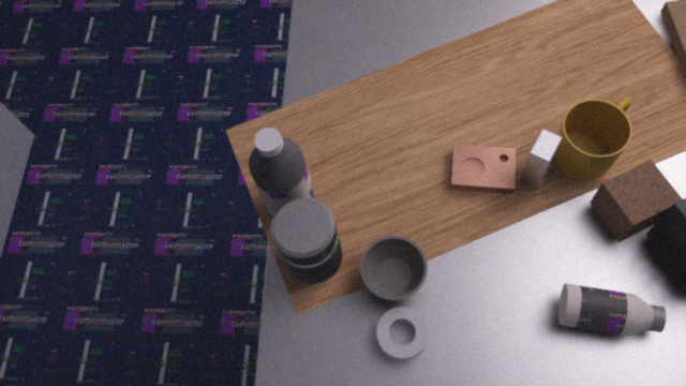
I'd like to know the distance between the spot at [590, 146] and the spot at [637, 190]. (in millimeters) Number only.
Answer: 109
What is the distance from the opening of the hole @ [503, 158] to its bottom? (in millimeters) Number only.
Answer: 8
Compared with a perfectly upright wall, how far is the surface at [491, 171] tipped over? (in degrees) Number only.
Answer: 90
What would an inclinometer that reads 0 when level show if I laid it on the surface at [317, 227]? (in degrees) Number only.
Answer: 0
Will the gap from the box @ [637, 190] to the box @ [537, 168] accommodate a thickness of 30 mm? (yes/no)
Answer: Yes
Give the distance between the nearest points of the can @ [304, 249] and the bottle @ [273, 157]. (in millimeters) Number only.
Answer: 13
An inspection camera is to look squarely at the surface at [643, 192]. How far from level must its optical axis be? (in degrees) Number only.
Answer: 90
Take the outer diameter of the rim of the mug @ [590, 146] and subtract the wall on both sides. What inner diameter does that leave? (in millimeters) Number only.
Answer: 78
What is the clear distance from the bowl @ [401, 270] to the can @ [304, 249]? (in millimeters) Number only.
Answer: 28
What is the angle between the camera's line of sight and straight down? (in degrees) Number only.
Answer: 25
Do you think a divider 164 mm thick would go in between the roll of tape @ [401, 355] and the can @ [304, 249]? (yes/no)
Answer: No
